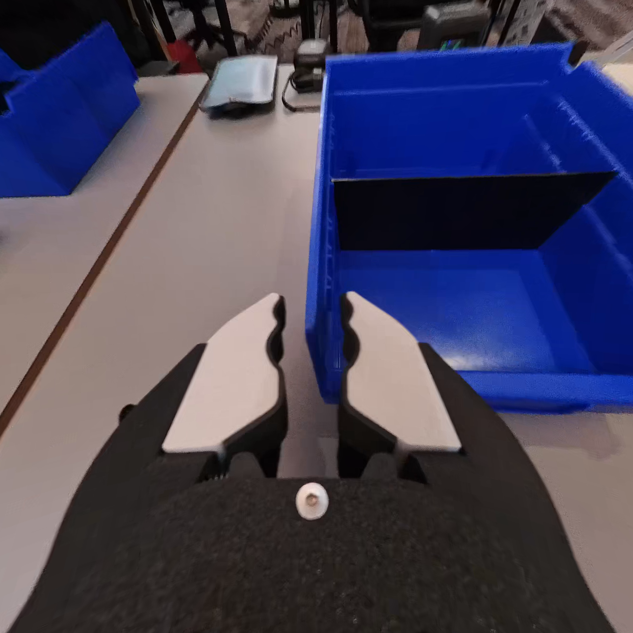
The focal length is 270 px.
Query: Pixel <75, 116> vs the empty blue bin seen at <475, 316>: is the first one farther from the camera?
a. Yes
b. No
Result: a. Yes
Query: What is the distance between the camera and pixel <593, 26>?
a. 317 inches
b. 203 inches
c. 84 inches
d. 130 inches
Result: c. 84 inches
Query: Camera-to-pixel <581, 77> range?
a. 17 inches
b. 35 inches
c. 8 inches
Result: c. 8 inches
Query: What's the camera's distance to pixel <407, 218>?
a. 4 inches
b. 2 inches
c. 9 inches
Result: c. 9 inches
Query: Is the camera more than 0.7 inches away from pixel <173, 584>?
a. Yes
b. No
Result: a. Yes
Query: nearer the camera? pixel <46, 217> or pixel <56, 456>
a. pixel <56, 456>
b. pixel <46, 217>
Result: a. pixel <56, 456>
